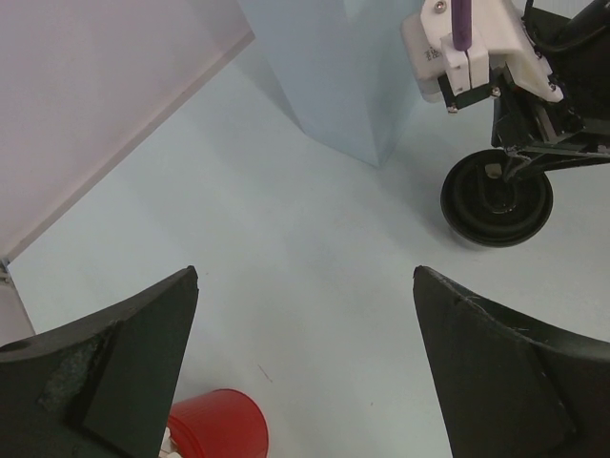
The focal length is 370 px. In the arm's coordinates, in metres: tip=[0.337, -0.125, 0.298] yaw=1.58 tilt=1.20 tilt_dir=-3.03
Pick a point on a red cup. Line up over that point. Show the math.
Red cup: at (219, 424)
Going straight down, the gripper lands at: (376, 321)
Error right in the image ≈ -0.142 m
Error up in the image ≈ -0.095 m
Image right, in the arm's axes = (cos(yaw), sin(yaw)) = (cos(1.58), sin(1.58)) = (-0.009, 1.000)
Image up, in the arm's axes = (-sin(yaw), cos(yaw)) = (-1.000, -0.009)
Move = error right * image right + error up * image up = -0.142 * (-0.009, 1.000) + (-0.095) * (-1.000, -0.009) = (0.096, -0.141) m
New position = tip + move = (0.337, -0.125) + (0.096, -0.141) = (0.433, -0.266) m
Length of the move = sqrt(0.096^2 + (-0.141)^2) = 0.171 m
Lined up before moving (within 0.02 m)? 0.171 >= 0.02, so no
